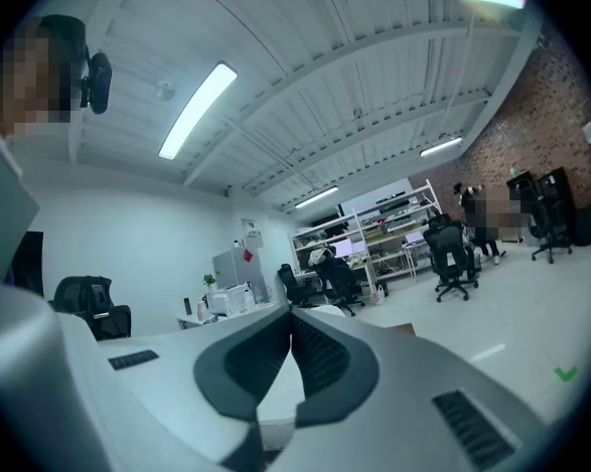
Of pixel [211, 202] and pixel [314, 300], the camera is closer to pixel [211, 202].
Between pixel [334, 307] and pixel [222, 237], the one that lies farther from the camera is pixel [222, 237].
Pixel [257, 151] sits seven feet from the camera.
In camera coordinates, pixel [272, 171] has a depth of nine feet.
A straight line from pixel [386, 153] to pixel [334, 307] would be twelve feet long.
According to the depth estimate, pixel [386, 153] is ten feet from the camera.
